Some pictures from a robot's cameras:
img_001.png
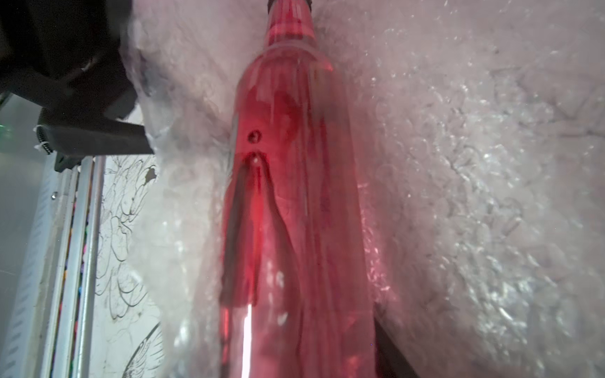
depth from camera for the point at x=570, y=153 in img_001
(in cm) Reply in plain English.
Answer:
I'd say 9.0 centimetres.
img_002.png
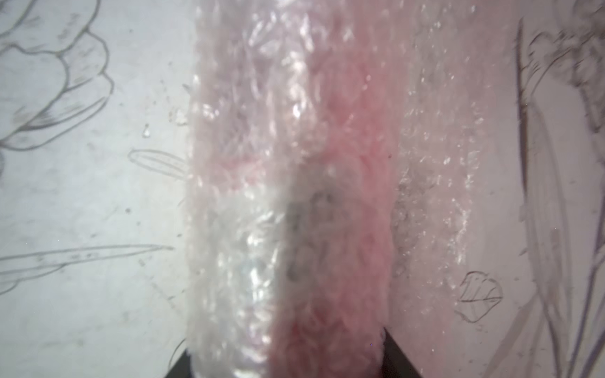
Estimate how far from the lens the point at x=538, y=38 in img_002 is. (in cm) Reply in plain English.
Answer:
About 14.9 centimetres from the camera.
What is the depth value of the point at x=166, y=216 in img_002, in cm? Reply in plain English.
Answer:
Close to 9.7 centimetres.
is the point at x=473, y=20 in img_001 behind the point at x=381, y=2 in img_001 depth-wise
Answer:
No
